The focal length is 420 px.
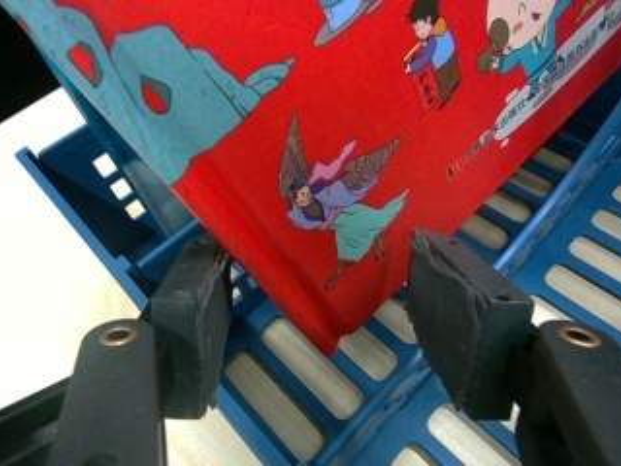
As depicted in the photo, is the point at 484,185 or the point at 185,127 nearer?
the point at 185,127

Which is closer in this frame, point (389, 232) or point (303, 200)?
point (303, 200)

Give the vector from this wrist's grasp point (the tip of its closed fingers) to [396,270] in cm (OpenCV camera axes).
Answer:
(2.3, 0.5, 1.1)

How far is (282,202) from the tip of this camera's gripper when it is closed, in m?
0.030

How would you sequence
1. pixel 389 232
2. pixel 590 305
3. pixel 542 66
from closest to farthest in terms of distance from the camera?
pixel 389 232
pixel 542 66
pixel 590 305

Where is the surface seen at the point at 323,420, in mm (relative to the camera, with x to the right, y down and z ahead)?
(5, 83, 187)

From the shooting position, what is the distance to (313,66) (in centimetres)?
8.0

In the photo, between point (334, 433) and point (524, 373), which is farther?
point (334, 433)

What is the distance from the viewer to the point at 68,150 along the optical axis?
180 millimetres

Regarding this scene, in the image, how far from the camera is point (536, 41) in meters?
0.124

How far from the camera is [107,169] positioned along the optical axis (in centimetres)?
21.1

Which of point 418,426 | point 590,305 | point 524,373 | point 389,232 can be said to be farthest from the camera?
point 590,305

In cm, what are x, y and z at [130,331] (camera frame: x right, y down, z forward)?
(-2.9, 1.6, 6.5)

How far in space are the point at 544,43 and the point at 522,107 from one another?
0.067 feet

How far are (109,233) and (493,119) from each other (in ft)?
0.634

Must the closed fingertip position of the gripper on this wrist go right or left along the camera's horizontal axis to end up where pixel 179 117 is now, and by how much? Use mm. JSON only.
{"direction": "left", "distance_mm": 24}

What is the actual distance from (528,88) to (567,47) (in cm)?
2.7

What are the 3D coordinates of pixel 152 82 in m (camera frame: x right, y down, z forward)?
(-0.026, -0.024, 0.066)

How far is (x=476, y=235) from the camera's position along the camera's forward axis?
23.7cm

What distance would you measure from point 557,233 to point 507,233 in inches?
0.96

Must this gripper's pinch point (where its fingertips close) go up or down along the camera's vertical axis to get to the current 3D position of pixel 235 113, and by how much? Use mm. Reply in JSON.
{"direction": "up", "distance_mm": 28}

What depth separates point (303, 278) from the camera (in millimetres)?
95

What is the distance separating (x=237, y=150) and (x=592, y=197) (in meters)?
0.236

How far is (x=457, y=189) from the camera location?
0.130 m

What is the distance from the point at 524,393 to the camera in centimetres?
7.1

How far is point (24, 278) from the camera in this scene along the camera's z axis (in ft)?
0.799

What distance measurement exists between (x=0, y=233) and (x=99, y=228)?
0.105 m
